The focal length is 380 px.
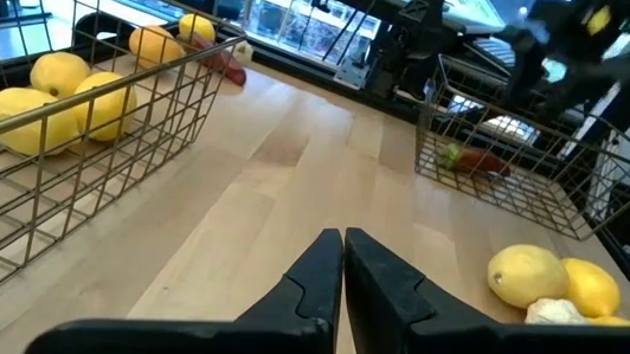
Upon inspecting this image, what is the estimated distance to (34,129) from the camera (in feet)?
0.928

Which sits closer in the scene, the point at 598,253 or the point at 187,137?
the point at 187,137

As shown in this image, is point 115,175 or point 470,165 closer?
point 115,175

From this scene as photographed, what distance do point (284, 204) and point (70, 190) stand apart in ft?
0.591

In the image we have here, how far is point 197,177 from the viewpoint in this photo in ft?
1.174

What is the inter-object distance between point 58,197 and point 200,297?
13.9 centimetres

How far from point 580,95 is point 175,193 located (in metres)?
0.454

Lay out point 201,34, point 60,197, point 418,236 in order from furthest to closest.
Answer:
point 201,34, point 418,236, point 60,197

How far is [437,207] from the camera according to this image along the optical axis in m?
0.460

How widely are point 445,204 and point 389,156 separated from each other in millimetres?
104

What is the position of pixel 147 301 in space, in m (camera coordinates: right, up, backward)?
(-0.106, -0.079, -0.237)

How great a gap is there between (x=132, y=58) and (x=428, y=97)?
47.7 centimetres

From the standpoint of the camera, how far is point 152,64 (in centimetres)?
50.7

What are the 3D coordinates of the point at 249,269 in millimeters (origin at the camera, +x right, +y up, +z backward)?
(-50, -69, -286)

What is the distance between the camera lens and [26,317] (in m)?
0.204

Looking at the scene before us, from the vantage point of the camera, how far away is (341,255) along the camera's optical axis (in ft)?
0.292

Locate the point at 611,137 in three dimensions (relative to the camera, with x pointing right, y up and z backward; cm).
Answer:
(45.1, 5.9, -59.3)

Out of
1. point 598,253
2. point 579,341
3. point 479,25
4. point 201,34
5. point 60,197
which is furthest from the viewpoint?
point 479,25

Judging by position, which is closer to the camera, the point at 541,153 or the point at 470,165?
the point at 470,165

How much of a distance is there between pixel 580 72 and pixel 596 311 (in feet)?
0.848

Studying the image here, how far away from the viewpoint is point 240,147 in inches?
16.90

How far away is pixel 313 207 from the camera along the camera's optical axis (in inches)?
14.91

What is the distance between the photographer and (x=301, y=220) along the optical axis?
356 mm
